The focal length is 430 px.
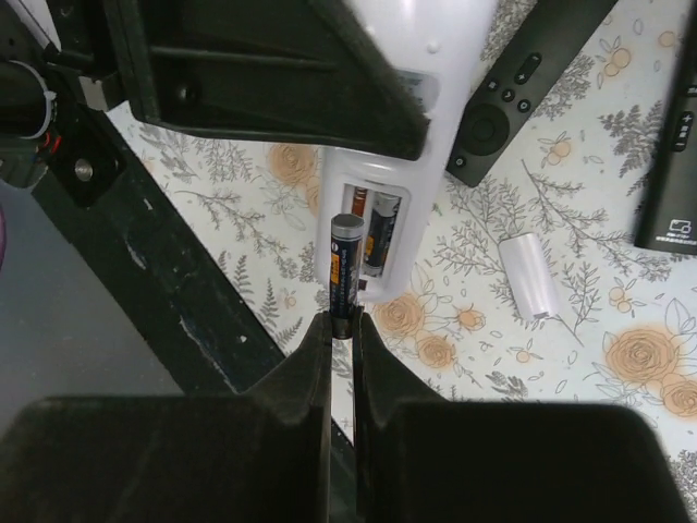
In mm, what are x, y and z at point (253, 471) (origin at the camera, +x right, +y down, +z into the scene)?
(-8, 17, 34)

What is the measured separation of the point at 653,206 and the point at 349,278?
232 millimetres

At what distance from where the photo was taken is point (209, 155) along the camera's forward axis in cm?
35.4

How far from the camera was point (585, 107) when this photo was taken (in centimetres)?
26.9

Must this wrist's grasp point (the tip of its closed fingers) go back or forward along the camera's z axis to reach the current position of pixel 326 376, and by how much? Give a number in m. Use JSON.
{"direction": "back", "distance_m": 0.058}

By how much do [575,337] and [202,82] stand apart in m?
0.290

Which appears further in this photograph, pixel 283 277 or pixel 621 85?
pixel 283 277

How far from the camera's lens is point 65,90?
0.372m

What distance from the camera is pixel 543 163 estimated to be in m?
0.283

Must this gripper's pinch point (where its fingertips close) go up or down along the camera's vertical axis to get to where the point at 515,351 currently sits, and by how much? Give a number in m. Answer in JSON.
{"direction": "down", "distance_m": 0.044}

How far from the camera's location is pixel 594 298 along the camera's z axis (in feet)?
0.962

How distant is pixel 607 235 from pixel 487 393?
0.144 metres

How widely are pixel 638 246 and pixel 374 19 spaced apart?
0.242 meters

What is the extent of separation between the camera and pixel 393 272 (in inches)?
7.06

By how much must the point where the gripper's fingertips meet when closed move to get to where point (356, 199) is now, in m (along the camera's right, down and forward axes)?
(0.004, -0.043, 0.008)

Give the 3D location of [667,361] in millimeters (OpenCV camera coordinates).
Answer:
(217, 65, 289)

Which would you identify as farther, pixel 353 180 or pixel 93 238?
pixel 93 238

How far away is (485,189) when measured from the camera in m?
0.298

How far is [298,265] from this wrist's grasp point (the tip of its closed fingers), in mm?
209

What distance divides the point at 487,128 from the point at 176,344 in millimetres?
334

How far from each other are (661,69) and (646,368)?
0.194 meters

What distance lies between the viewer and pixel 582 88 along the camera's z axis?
26.7cm

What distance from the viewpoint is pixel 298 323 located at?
36.6cm

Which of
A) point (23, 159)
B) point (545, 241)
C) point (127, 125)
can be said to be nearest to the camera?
point (545, 241)

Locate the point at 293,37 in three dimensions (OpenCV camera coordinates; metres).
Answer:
(-0.015, -0.061, 0.113)

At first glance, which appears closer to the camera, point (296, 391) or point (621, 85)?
point (296, 391)

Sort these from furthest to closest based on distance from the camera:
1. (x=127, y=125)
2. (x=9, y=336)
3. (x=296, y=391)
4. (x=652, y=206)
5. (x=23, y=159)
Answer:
(x=9, y=336) → (x=23, y=159) → (x=127, y=125) → (x=652, y=206) → (x=296, y=391)
